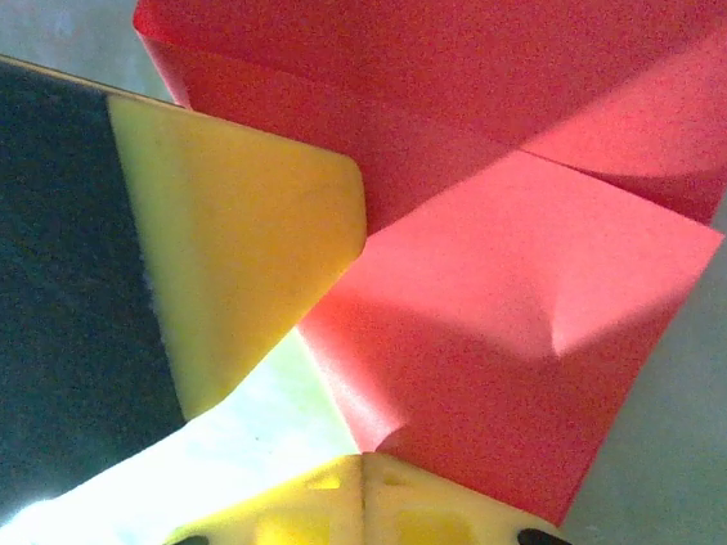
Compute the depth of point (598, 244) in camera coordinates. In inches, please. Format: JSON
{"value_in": 2.6}
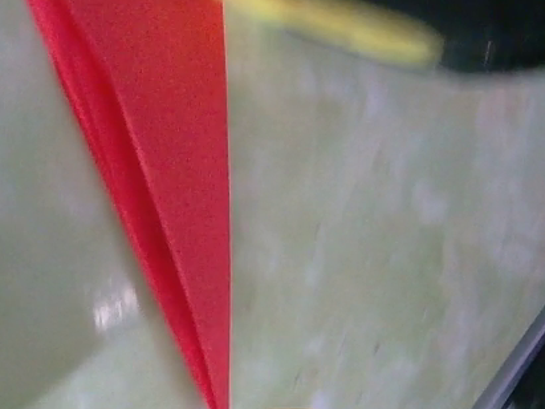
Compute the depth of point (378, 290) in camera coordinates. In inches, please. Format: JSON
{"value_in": 7.0}
